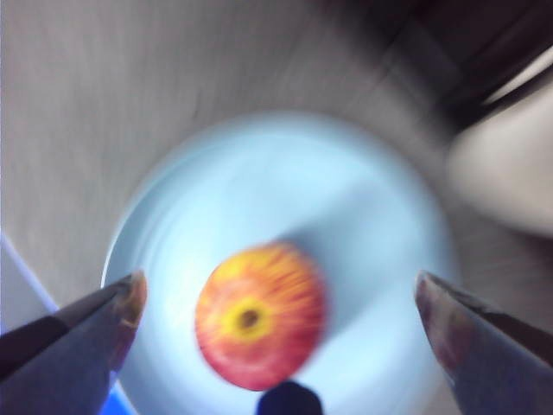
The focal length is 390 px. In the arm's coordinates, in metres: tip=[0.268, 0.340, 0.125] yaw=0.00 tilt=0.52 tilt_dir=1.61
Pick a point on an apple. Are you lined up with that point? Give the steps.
Apple: at (262, 306)
Going straight down, the gripper lands at: (284, 277)
Error right in the image ~ -0.010 m
Error up in the image ~ -0.013 m
Image right, in the arm's axes = (cos(yaw), sin(yaw)) = (cos(0.00), sin(0.00)) = (1.000, 0.000)
Image up, in the arm's axes = (-sin(yaw), cos(yaw)) = (0.000, 1.000)
Move = error right * image right + error up * image up = -0.010 * (1.000, 0.000) + (-0.013) * (0.000, 1.000) = (-0.010, -0.013) m
Target = tip + move = (0.268, 0.340) + (-0.010, -0.013) = (0.258, 0.327) m
Distance to move = sqrt((-0.010)**2 + (-0.013)**2) = 0.016 m
Lined up (within 0.02 m)? 0.016 < 0.02, so yes
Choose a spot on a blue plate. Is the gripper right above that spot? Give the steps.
Blue plate: at (257, 179)
Going straight down, the gripper lands at: (284, 277)
Error right in the image ~ -0.018 m
Error up in the image ~ 0.060 m
Image right, in the arm's axes = (cos(yaw), sin(yaw)) = (cos(0.00), sin(0.00)) = (1.000, 0.000)
Image up, in the arm's axes = (-sin(yaw), cos(yaw)) = (0.000, 1.000)
Move = error right * image right + error up * image up = -0.018 * (1.000, 0.000) + 0.060 * (0.000, 1.000) = (-0.018, 0.060) m
Target = tip + move = (0.268, 0.340) + (-0.018, 0.060) = (0.250, 0.400) m
Distance to move = sqrt((-0.018)**2 + 0.060**2) = 0.063 m
Lined up (within 0.02 m)? 0.063 >= 0.02, so no
